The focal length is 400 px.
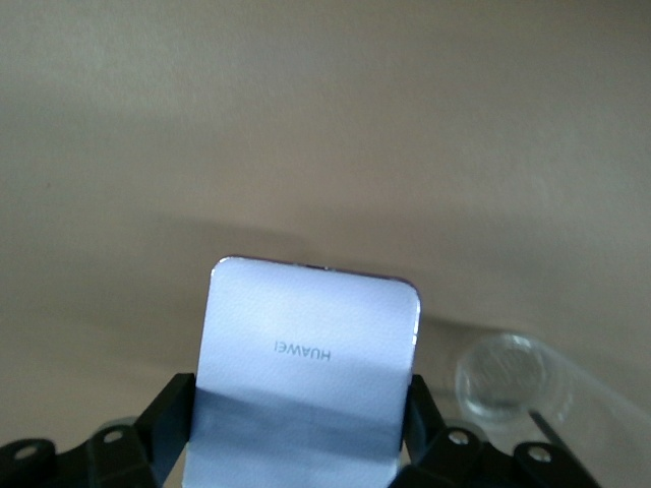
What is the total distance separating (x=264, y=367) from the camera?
0.451 ft

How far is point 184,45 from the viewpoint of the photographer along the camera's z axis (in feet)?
0.621

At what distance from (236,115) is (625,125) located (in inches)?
7.79

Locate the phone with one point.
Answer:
(306,369)

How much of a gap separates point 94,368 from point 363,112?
212 mm

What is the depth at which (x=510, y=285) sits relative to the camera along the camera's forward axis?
21.9 cm

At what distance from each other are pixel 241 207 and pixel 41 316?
13.3 centimetres

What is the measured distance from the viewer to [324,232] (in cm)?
21.1

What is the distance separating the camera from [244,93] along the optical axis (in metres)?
0.195

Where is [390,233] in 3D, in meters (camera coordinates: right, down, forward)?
(0.033, -0.007, 0.211)

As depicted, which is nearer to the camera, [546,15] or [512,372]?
[546,15]

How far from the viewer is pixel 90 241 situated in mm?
212

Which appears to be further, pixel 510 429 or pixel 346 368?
pixel 510 429

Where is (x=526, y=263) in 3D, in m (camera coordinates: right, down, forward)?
(0.109, 0.010, 0.216)

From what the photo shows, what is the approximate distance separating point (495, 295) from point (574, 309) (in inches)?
1.85

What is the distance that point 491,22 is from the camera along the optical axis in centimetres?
18.8

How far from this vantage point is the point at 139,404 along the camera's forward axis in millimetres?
236

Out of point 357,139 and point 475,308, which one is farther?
point 475,308
